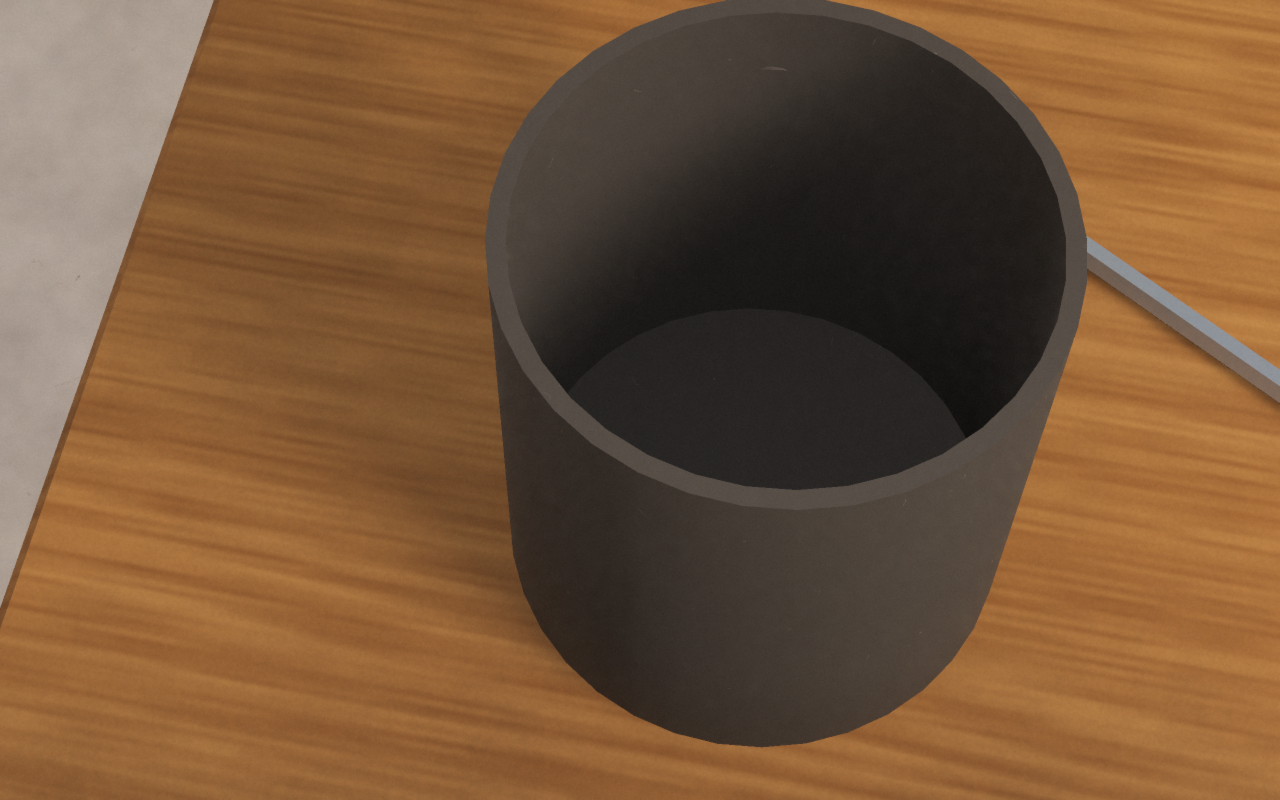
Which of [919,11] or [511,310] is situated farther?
[919,11]

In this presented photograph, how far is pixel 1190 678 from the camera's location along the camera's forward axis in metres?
0.42

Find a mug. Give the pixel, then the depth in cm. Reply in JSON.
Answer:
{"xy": [776, 340], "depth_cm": 44.2}

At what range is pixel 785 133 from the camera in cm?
39.5

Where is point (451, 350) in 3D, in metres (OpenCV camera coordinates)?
(-0.035, -0.009, 0.446)

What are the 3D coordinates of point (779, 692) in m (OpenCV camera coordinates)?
(0.022, 0.047, 0.388)

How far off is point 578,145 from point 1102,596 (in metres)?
0.13

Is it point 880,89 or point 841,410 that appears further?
point 841,410

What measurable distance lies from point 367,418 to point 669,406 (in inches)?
2.16

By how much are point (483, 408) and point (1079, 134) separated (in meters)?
0.13

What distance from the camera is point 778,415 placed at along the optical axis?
0.43 meters

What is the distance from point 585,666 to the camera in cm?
40.9

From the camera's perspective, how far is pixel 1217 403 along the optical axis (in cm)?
44.2

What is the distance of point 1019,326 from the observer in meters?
0.39

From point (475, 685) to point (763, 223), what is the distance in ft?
0.31

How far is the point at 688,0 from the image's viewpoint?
1.588 feet

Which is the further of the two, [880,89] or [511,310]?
[880,89]

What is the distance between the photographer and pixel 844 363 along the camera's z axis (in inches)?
17.34
